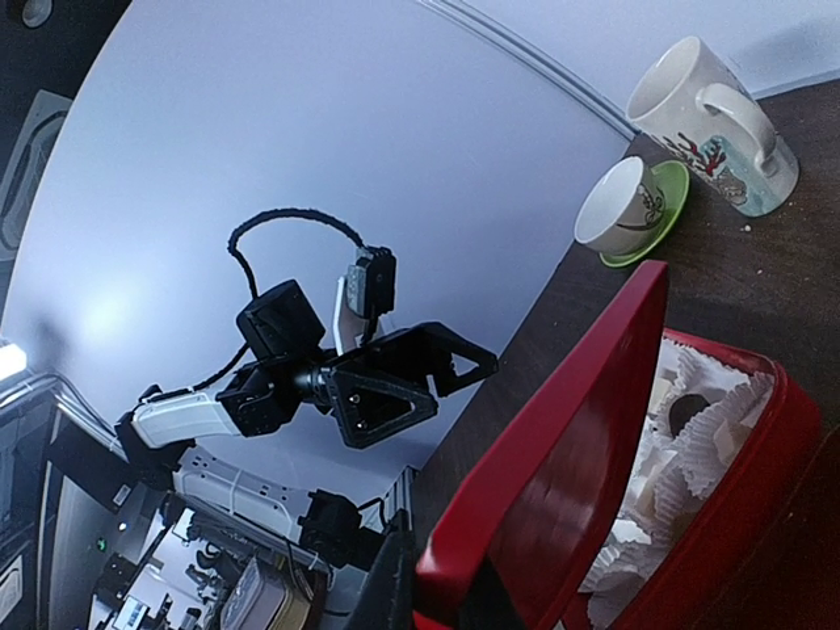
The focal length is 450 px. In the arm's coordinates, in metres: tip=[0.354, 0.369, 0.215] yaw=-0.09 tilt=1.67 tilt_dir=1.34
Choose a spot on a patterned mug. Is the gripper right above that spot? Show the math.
Patterned mug: pixel (689, 104)
Where the gripper would land: below the image
Offset right in the image ≈ 0.230 m
Offset up in the image ≈ 0.200 m
Image right, in the arm's axes = (cos(yaw), sin(yaw)) = (cos(-0.09), sin(-0.09)) = (0.996, -0.090)
Image up, in the arm's axes = (-sin(yaw), cos(yaw)) = (0.090, 0.996)
Move = offset right · image right + offset up · image up = 0.230 · (0.996, -0.090) + 0.200 · (0.090, 0.996) = (0.247, 0.179) m
Target = tip + move = (0.354, 0.369) + (0.247, 0.179) = (0.601, 0.548) m
Distance to move = √(0.247² + 0.179²) = 0.305 m
Lined up (within 0.02 m)? 0.305 ≥ 0.02, so no
